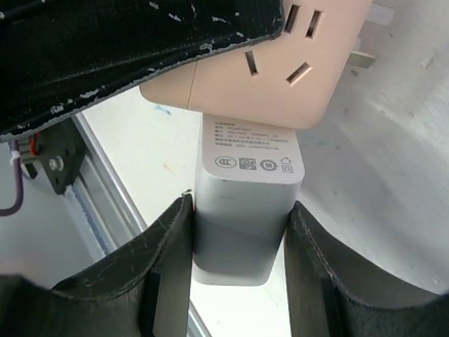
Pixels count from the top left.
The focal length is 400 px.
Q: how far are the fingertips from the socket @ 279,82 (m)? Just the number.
0.052
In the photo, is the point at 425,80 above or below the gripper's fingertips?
above
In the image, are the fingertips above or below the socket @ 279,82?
below
